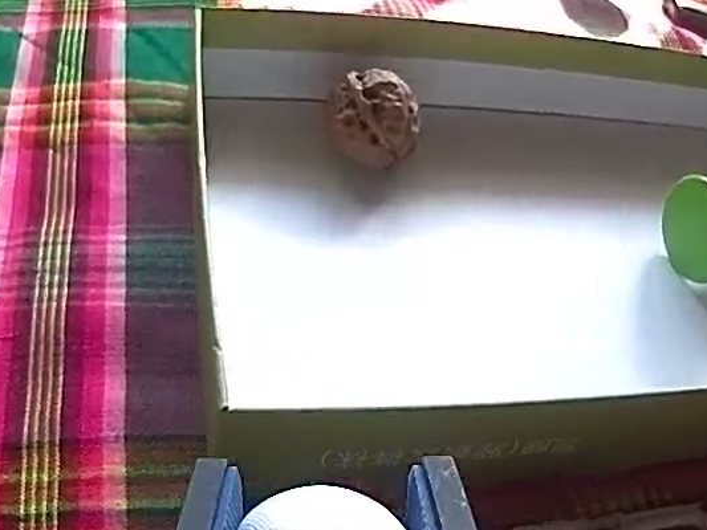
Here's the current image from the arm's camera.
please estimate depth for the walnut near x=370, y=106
Approximately 0.236 metres.
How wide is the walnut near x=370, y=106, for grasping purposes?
0.027 metres wide.
